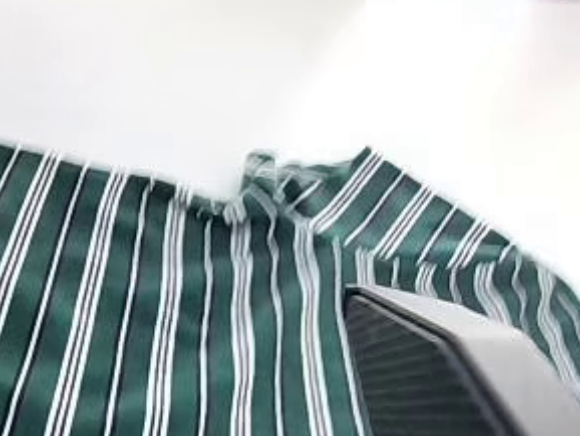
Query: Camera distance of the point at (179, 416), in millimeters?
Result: 231 mm
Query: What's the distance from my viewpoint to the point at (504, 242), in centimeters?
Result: 39.9 cm
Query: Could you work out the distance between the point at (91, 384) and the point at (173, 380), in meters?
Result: 0.034 m
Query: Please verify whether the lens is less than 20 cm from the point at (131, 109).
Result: no
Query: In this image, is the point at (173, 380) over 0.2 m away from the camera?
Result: yes
